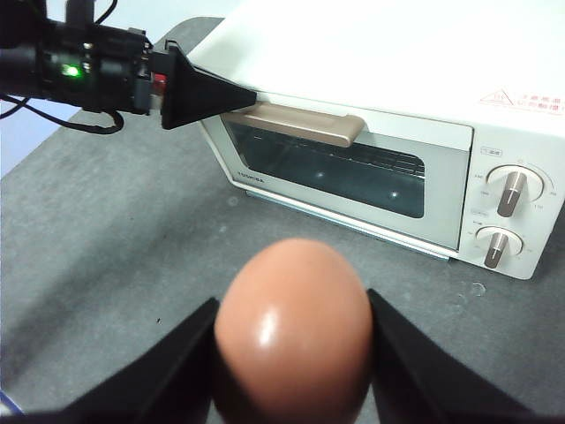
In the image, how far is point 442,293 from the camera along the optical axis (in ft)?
1.329

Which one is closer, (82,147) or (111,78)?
(111,78)

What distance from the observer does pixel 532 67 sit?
280mm

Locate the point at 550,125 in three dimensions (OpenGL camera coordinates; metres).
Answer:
(0.160, 0.052, -0.245)

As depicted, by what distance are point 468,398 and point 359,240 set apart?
40.2 cm

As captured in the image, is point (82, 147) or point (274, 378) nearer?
point (274, 378)

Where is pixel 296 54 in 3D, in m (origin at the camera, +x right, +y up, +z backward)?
(0.006, 0.144, -0.366)

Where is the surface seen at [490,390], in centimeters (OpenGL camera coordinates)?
(3.6, -3.2, -7.1)

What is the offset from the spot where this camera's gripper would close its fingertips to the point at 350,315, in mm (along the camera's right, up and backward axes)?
(13, 6, 33)

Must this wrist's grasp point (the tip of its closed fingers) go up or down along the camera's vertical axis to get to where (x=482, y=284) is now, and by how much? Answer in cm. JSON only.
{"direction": "down", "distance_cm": 4.5}

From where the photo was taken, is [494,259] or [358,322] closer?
[358,322]

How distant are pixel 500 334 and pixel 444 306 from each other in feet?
0.174

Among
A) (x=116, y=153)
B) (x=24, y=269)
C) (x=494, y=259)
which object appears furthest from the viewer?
(x=116, y=153)

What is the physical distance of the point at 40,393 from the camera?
445mm

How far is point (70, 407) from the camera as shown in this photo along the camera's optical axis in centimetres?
6.8

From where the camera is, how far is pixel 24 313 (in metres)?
0.521

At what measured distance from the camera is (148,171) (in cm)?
64.0

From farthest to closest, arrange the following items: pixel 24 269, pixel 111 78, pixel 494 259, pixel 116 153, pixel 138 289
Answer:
pixel 116 153 > pixel 24 269 > pixel 138 289 > pixel 494 259 > pixel 111 78

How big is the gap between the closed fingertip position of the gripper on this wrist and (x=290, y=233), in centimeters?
37.5

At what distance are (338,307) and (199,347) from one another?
0.034 m

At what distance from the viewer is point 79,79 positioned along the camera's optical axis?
296 mm

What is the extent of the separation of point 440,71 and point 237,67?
0.598ft

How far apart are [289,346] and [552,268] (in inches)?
15.98

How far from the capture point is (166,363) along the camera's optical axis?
0.082m

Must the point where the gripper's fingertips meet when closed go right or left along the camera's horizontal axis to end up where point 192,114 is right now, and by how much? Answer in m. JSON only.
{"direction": "left", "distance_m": 0.084}

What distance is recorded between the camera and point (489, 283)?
0.400m

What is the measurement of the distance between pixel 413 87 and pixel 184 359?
0.273 meters
